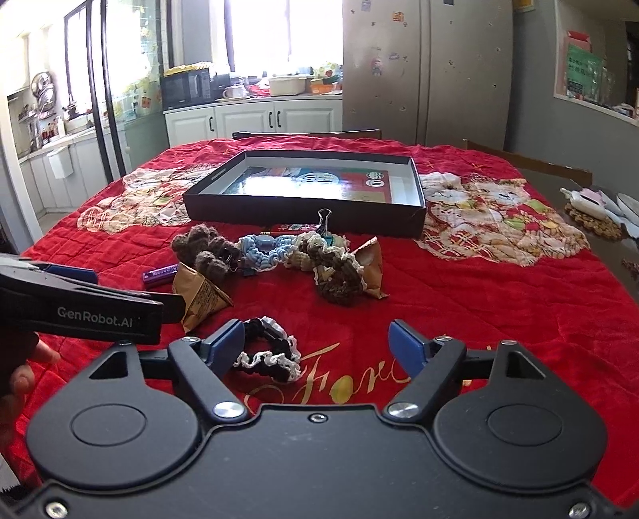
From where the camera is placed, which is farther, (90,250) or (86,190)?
(86,190)

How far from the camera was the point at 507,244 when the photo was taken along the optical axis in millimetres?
330

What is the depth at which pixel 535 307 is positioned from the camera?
237 millimetres

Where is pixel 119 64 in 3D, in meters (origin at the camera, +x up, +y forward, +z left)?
(1.366, 1.494, 1.450)

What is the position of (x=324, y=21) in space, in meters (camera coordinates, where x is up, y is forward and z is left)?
(1.752, 1.773, -0.051)

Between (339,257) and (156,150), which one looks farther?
(156,150)

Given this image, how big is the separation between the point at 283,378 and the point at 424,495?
0.528 feet

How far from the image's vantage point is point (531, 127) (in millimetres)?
1117

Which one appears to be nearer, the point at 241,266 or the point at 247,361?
the point at 247,361

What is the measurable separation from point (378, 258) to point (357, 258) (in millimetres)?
20

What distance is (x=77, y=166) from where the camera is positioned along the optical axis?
2065mm

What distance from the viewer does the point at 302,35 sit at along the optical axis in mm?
1872

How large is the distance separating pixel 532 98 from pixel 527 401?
1.65m

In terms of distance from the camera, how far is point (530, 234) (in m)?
0.35

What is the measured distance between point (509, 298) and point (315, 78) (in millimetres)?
2042

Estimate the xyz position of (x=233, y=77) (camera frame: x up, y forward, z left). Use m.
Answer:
(1.361, 1.986, 0.658)

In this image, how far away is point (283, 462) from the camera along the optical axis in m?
0.04

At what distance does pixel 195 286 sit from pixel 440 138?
153.3 centimetres

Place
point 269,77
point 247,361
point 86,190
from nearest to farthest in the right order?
point 247,361
point 269,77
point 86,190

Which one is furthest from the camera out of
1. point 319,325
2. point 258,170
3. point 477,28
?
point 477,28

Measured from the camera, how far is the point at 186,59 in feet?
6.49

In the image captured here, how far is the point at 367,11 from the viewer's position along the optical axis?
110.3 centimetres

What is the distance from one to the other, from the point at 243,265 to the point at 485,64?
1.60 metres
